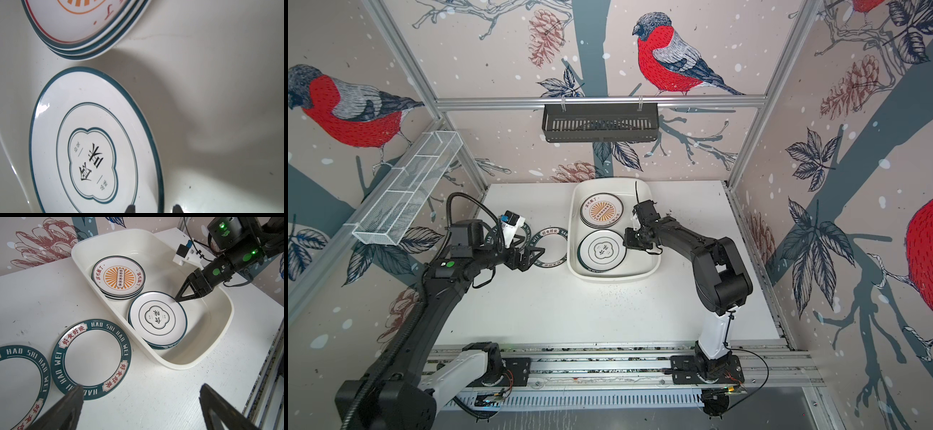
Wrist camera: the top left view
1. Would moving the gripper 10 centimetres in its pointing direction leave it still before the flower-outline plate near (92, 158)?
nope
2. Is the flower-outline plate near (92, 158) within 3.8 centimetres of the gripper's line of approach?
nope
